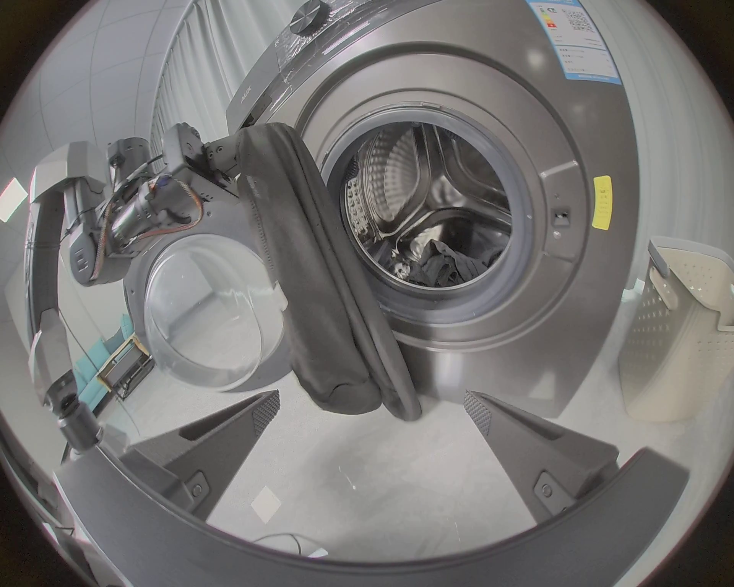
What's the length of the vector from point (400, 328) to the garment at (320, 289)? A rough figure will do. Tell me briefly.
The distance is about 0.24 meters.
Which one is deeper in the image, the garment at (320, 289) or point (424, 341)? Tell me briefly.
Farther: point (424, 341)
What distance separates point (507, 137) from the camera? A rough figure will do. Tell me briefly.
0.14 meters from the camera.
Tell me how far into the scene point (400, 328) sits, measured from the camera. A rough figure will do. Tell me briefly.
0.40 meters.
Give me the depth of point (297, 200). A rough figure will do. Tell me briefly.
Maybe 0.16 meters.
So how far is point (448, 253) from point (526, 316)? A rough figure will do. Tell me briefly.
It's about 0.23 meters.
